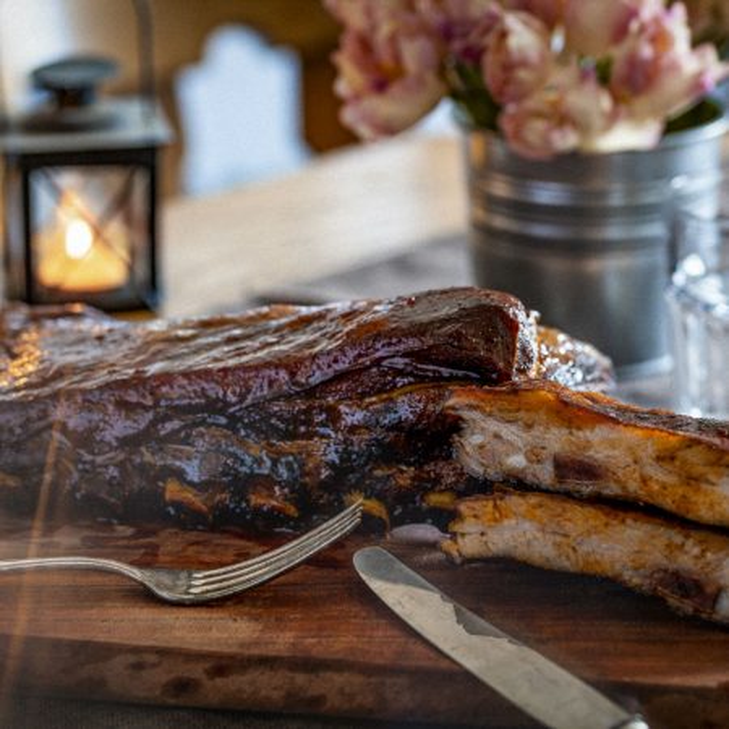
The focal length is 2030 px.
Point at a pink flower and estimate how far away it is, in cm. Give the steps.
Location: (559, 115)
Opposite edges: (506, 138), (608, 94)
Span in the image = sqrt((608 - 506)^2 + (138 - 94)^2) = 111 px
True span ≈ 5.8 cm
Depth = focal length * true span / span in the image = 2030 * 5.8 / 111 = 106.1 cm
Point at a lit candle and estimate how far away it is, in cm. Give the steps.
Location: (81, 256)
Opposite edges: (39, 247), (127, 266)
Span in the image = sqrt((127 - 39)^2 + (266 - 247)^2) = 90 px
True span ≈ 5.4 cm
Depth = focal length * true span / span in the image = 2030 * 5.4 / 90 = 121.8 cm
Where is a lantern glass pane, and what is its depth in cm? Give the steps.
Location: (89, 234)
Opposite edges: (85, 166), (94, 303)
Span in the image = sqrt((94 - 85)^2 + (303 - 166)^2) = 137 px
True span ≈ 8.3 cm
Depth = focal length * true span / span in the image = 2030 * 8.3 / 137 = 123.0 cm
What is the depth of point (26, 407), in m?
0.916
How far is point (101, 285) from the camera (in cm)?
121.8
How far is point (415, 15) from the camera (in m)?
1.082
